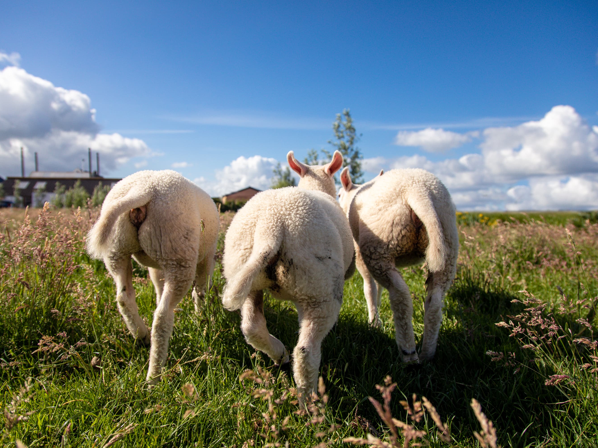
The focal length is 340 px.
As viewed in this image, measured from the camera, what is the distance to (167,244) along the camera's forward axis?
8.24ft

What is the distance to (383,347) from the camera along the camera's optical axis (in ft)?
9.31

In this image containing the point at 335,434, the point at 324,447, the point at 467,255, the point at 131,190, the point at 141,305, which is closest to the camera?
the point at 324,447

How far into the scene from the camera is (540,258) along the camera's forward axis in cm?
566

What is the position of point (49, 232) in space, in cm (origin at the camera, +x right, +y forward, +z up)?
(-306, 403, -11)

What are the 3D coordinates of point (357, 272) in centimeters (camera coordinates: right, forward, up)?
(95, 557, -81)

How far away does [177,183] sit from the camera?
8.98 ft

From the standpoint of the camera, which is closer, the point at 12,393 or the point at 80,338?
the point at 12,393

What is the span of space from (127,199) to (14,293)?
4.78ft

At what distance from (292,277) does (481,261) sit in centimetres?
385

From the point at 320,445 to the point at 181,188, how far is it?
211 centimetres

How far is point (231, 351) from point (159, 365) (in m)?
0.54

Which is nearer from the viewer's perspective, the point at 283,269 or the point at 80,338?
the point at 283,269

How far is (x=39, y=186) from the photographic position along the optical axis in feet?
157

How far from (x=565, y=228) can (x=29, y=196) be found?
6734 centimetres

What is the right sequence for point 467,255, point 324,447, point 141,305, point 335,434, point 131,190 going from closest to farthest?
point 324,447, point 335,434, point 131,190, point 141,305, point 467,255

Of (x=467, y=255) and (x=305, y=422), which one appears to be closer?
(x=305, y=422)

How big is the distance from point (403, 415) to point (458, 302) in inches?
59.7

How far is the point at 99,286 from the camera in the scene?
12.7 feet

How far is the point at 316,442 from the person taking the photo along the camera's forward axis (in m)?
1.82

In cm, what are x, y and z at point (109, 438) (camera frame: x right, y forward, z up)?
(-100, 173, -112)

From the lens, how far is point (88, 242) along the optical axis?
235cm

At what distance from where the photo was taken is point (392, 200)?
2676 mm
